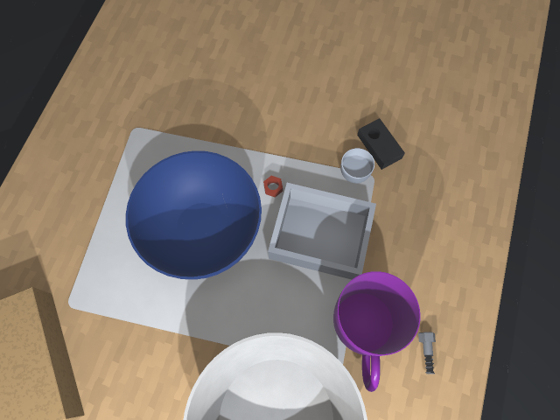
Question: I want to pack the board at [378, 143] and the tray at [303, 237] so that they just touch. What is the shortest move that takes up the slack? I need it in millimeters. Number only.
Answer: 72

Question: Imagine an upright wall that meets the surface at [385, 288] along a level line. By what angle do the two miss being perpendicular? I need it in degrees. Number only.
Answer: 86

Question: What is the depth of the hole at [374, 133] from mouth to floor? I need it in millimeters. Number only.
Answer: 14

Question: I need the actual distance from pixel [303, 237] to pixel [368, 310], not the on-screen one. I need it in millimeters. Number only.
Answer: 132

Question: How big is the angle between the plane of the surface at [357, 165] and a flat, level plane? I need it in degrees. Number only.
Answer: 0

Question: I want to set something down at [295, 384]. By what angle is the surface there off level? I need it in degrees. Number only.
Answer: 0

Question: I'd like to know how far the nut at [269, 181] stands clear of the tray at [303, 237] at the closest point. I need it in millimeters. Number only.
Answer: 6

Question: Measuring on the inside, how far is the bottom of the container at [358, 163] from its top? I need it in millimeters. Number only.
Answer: 19

